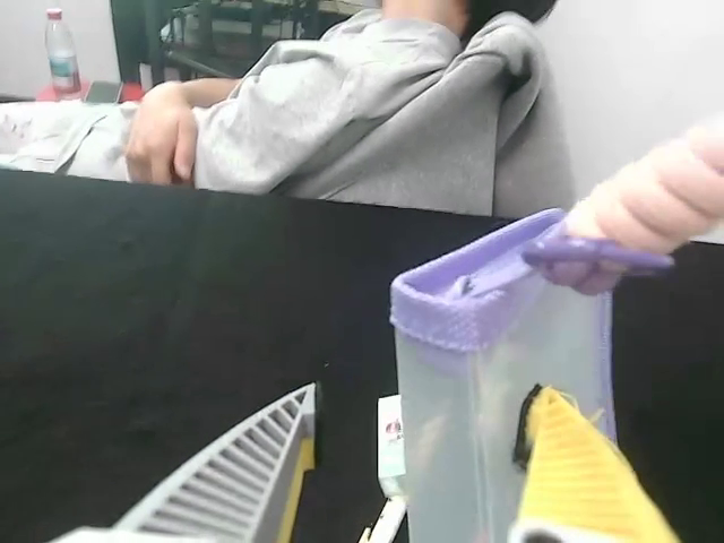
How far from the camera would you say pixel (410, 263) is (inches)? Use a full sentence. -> Pixel (410, 263) lies at roughly 17.5 in from the camera.
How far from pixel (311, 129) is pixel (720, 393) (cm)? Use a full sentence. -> From pixel (720, 393) to pixel (311, 129) it is 42.3 cm.
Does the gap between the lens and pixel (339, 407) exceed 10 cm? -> Yes
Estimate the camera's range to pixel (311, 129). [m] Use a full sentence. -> Pixel (311, 129) lies at roughly 0.543 m from the camera.
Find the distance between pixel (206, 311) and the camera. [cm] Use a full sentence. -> Seen from the camera, pixel (206, 311) lies at a depth of 37.0 cm.
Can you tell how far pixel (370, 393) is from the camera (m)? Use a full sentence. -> Relative to the camera, pixel (370, 393) sits at a depth of 0.338 m.
